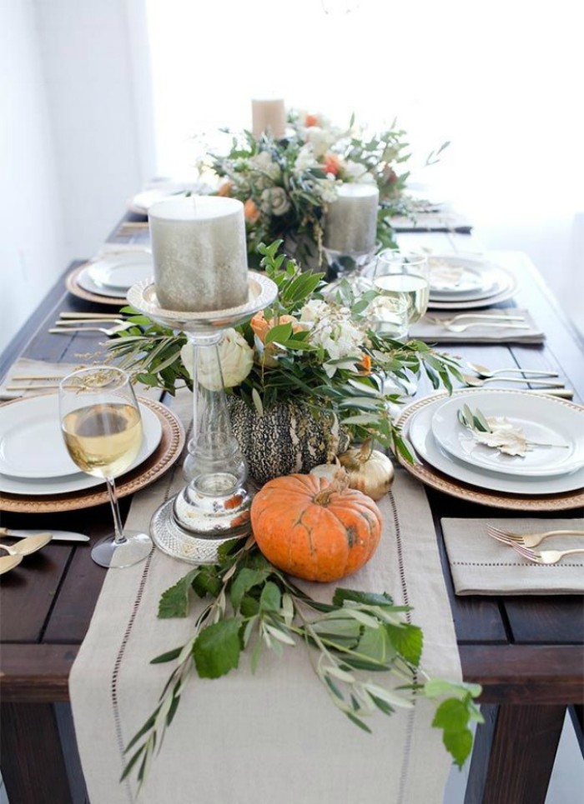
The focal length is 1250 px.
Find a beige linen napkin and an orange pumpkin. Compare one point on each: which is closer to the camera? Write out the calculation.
Beige linen napkin: at (478, 331), depth ≈ 186.2 cm
Orange pumpkin: at (314, 526), depth ≈ 120.7 cm
Depths: 120.7 < 186.2
Closer: orange pumpkin
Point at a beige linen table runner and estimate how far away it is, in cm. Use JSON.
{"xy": [264, 704], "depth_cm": 115.4}
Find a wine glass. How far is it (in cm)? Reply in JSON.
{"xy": [104, 447], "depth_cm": 122.6}
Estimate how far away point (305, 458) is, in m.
1.35
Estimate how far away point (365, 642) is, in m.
1.14
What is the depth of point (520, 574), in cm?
125.5
